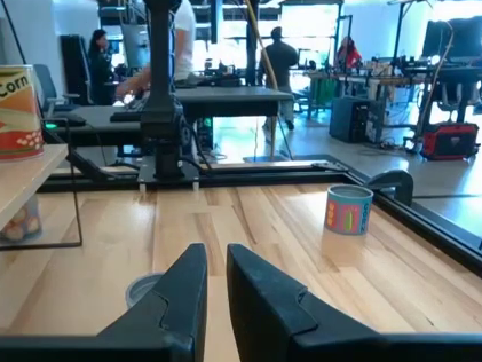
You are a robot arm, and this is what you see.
(1) Quick one: lateral offset from the jaws to the can near x=6, y=99?
a: right by 20.0 cm
b: left by 20.0 cm
Solution: b
(2) From this vantage point, how far off is the can near x=6, y=99?
a: 70.1 cm
b: 38.3 cm
Solution: b
